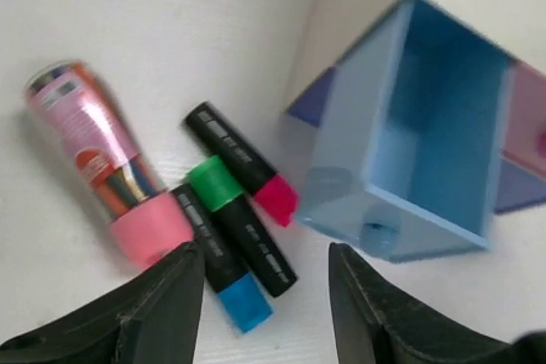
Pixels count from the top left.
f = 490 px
gripper aperture needed for the green cap located at (213, 183) in centimetres?
approximately 2.7 centimeters
How much distance lies between the green cap located at (213, 183) and the pink-tipped highlighter located at (253, 173), point to point in centimetres?
approximately 3.1 centimeters
Give me the range from the camera to the bottle-shaped marker pack located at (64, 94). Give it in centimetres.
approximately 27.1 centimeters
